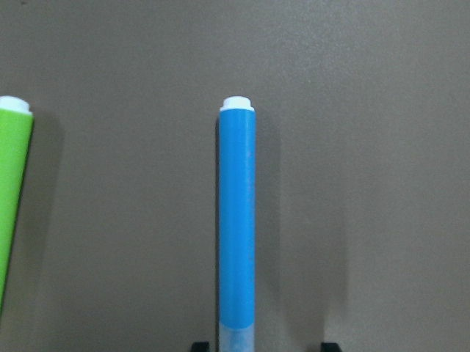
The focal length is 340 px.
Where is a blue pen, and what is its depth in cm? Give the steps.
Position in the image: (237, 121)
Edges: (219, 224), (254, 224)
Apparent span = 254 - 219 = 35 px
Physical span ≈ 1.5 cm
Distance = focal length · physical span / apparent span = 340 · 1.5 / 35 = 14.6 cm
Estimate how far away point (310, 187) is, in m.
0.156
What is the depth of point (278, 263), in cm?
15.5
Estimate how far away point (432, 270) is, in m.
0.156
